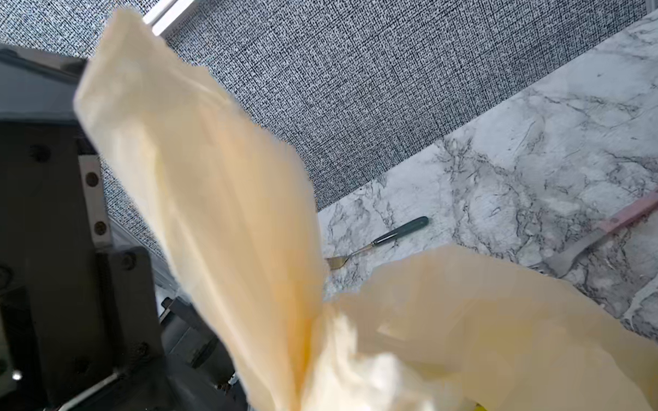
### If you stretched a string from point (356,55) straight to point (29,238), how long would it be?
That's roughly 23.3 inches.

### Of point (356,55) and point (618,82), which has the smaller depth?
The closer one is point (618,82).

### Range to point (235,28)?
The depth is 24.1 inches.

